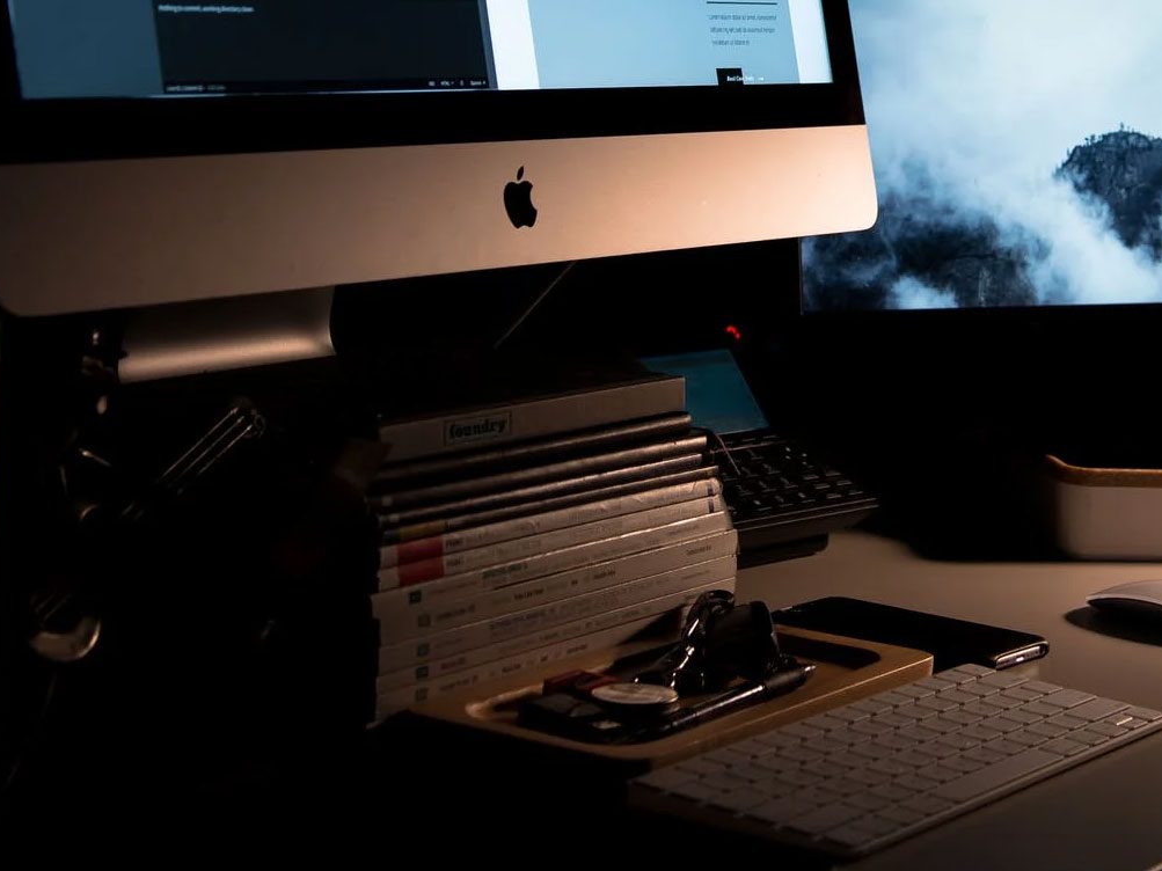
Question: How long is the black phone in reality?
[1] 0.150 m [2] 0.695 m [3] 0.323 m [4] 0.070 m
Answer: 1

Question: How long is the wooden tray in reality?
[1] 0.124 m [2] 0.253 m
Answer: 2

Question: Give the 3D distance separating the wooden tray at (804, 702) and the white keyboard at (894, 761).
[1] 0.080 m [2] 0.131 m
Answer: 1

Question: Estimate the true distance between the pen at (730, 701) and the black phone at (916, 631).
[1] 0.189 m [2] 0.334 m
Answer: 1

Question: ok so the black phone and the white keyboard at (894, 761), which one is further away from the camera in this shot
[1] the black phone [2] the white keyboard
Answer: 1

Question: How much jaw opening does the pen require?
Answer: 0.009 m

